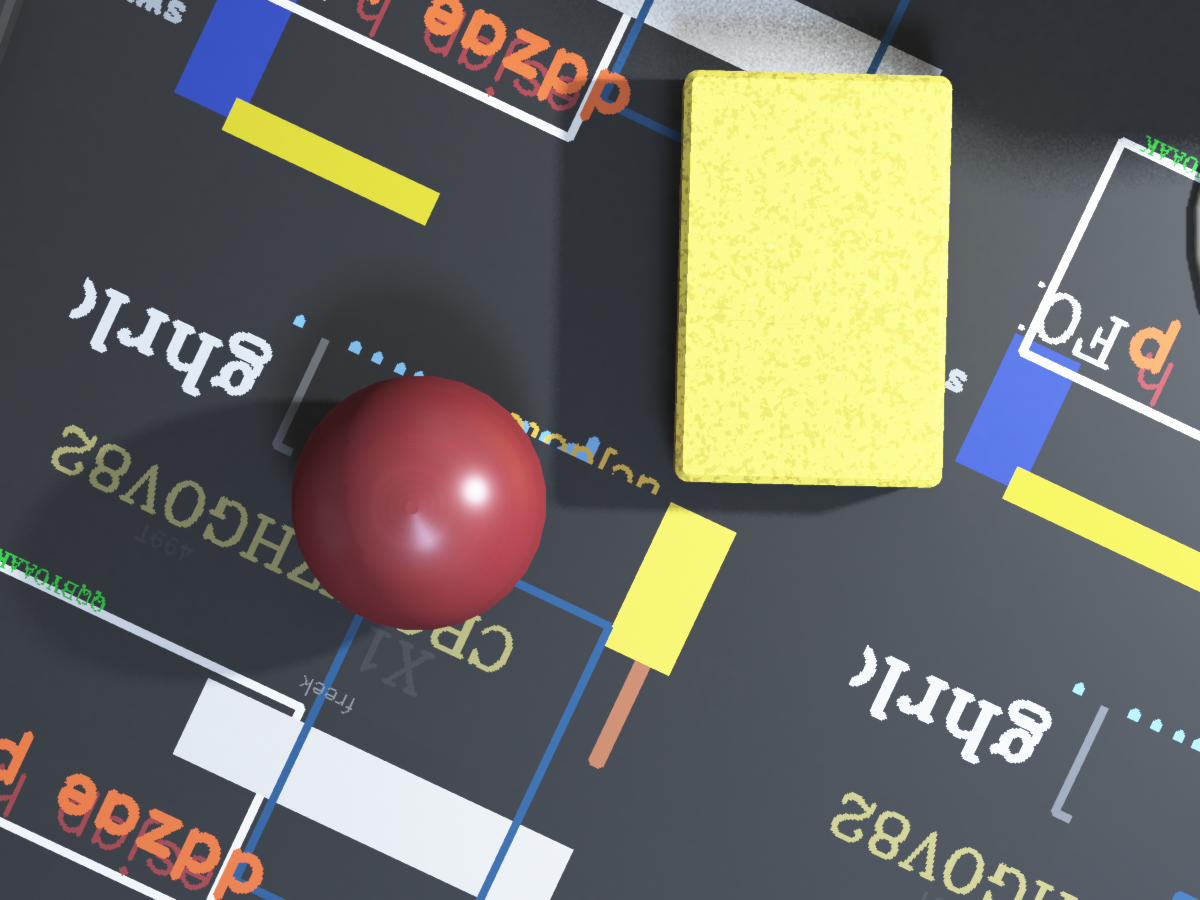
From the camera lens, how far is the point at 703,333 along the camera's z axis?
870mm

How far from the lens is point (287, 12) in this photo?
0.899 meters

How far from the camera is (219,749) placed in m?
0.903

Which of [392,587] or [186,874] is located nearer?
[392,587]

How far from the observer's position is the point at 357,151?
89.9 cm

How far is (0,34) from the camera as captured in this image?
88.6 cm

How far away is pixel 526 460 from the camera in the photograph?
855 millimetres

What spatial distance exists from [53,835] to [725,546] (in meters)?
0.199

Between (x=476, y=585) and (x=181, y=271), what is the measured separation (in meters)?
0.128

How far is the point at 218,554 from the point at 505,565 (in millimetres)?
95

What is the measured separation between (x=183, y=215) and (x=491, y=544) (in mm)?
135

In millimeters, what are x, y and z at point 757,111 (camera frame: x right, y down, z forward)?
(41, -89, 869)

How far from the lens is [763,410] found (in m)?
0.871

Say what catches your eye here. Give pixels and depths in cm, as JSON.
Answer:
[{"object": "sponge", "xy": [812, 278], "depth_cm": 87.0}]

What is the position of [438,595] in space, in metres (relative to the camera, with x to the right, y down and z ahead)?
(-0.041, 0.037, 0.845)

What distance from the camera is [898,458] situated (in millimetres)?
871

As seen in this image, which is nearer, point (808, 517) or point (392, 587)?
point (392, 587)
